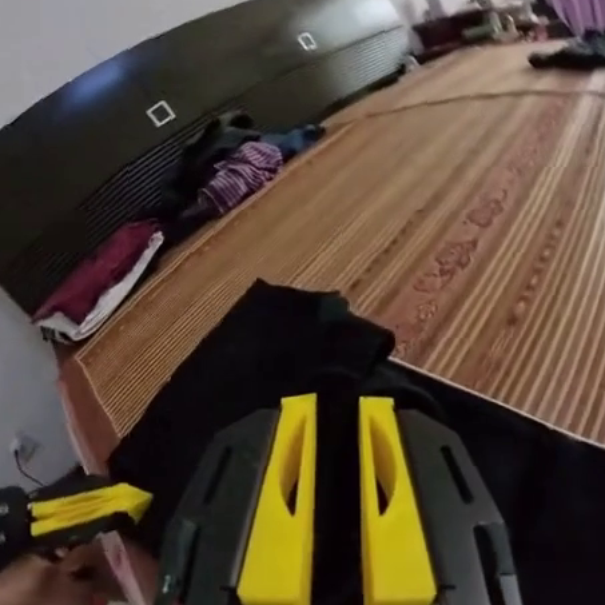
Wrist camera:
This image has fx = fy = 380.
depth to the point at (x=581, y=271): 14.1 inches
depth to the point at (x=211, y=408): 17.7 inches
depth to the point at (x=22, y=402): 52.4 inches
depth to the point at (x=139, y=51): 51.2 inches
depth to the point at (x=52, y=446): 56.5 inches
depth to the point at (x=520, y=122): 28.1 inches
